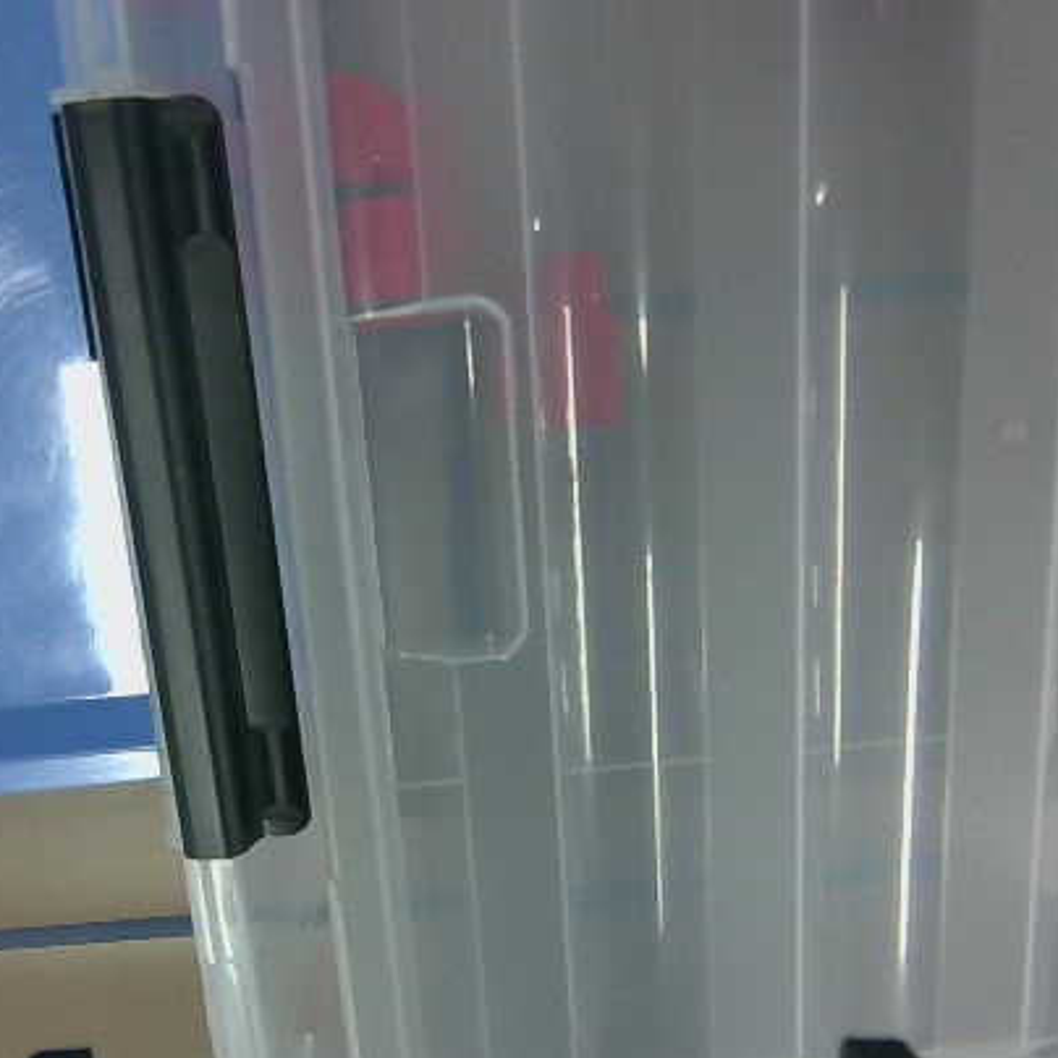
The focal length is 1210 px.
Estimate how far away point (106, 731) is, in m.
0.46
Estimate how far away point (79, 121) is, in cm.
25.1
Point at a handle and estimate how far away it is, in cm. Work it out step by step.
Position in the image: (153, 216)
Edge pixels: (134, 97), (242, 851)
Apparent size = sqrt((242 - 134)^2 + (851 - 97)^2) = 762 px
Actual size ≈ 17.2 cm
Depth = focal length * actual size / apparent size = 1210 * 17.2 / 762 = 27.3 cm
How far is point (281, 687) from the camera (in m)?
0.29
